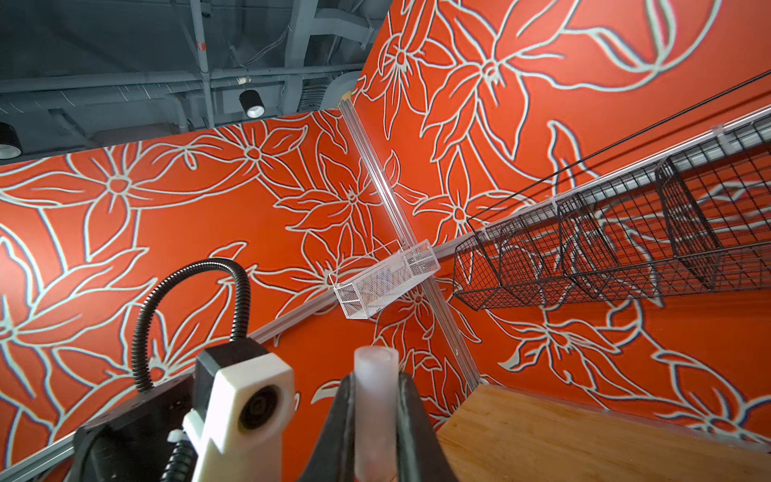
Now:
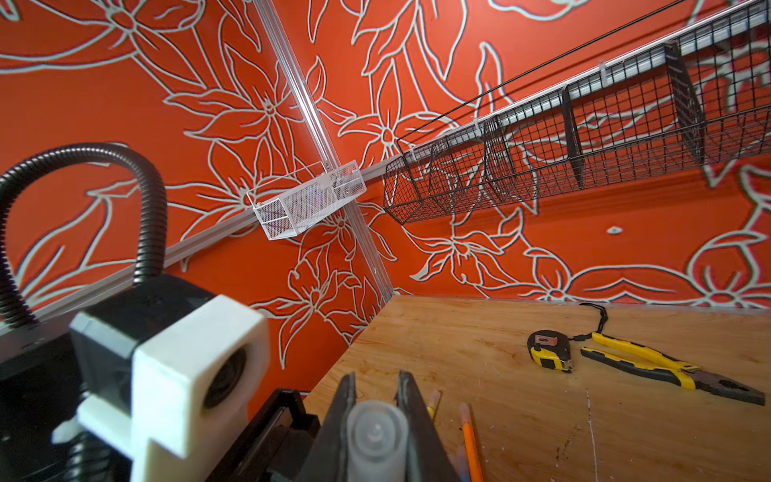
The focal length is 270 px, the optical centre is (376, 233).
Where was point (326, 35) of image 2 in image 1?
[398, 133]
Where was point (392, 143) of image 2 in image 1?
[464, 221]
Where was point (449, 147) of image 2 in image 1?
[525, 226]
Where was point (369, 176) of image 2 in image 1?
[442, 254]
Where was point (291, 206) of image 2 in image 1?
[361, 288]
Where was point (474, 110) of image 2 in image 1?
[551, 186]
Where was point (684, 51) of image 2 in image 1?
out of view
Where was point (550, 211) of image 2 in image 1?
[683, 303]
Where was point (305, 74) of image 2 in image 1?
[383, 164]
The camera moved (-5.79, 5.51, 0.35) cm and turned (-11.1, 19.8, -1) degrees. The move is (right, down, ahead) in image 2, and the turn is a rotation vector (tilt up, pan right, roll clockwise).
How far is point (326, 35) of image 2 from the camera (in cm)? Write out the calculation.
Same point in image 1: (398, 133)
Lens distortion: small, but non-square pixels can throw off triangulation
Estimated depth ~ 67.9 cm
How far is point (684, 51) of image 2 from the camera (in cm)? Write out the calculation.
Same point in image 1: out of view, so can't triangulate
Estimated depth ~ 34.1 cm
